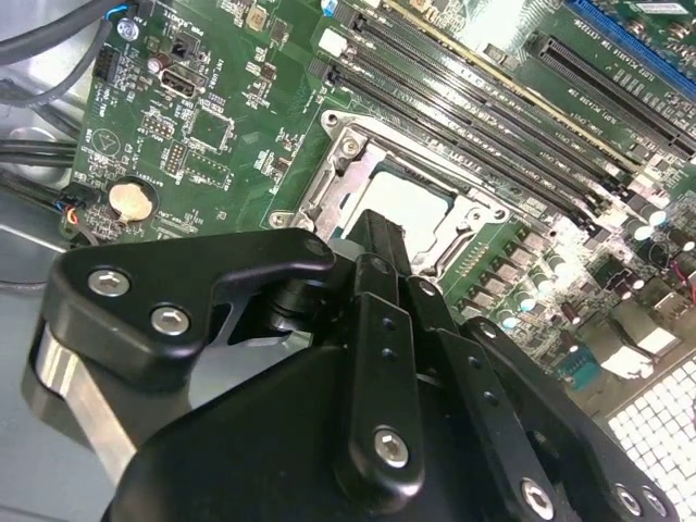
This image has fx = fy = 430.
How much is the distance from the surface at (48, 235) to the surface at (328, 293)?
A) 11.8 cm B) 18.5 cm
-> B
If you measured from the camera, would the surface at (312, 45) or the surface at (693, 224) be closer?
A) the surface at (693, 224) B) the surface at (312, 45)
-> B
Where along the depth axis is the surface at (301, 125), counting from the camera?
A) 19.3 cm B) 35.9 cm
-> A
